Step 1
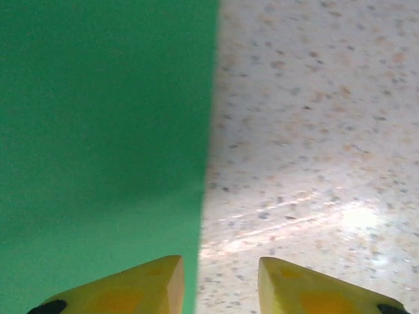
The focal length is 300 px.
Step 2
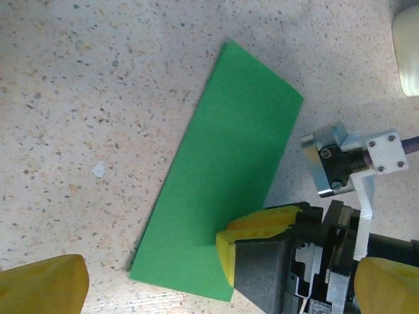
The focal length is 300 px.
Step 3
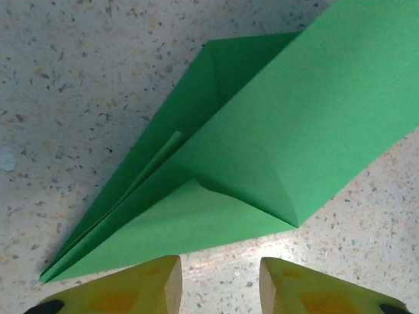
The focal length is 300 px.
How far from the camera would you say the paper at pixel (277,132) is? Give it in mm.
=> Roughly 127 millimetres.
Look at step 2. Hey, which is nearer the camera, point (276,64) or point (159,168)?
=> Point (159,168).
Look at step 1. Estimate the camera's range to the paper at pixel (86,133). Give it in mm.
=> Roughly 120 millimetres.
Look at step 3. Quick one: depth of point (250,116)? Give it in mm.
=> Roughly 119 millimetres.
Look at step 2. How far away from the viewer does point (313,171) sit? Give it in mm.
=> Roughly 174 millimetres.
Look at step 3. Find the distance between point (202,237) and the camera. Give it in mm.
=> Roughly 147 millimetres.
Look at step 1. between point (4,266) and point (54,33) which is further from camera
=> Point (4,266).
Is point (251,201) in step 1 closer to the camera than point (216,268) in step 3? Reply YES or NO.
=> YES.
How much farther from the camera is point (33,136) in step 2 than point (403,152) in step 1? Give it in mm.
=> 48 millimetres.
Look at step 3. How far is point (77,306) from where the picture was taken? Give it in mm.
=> Roughly 62 millimetres.
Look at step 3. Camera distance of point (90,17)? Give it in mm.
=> Roughly 133 millimetres.
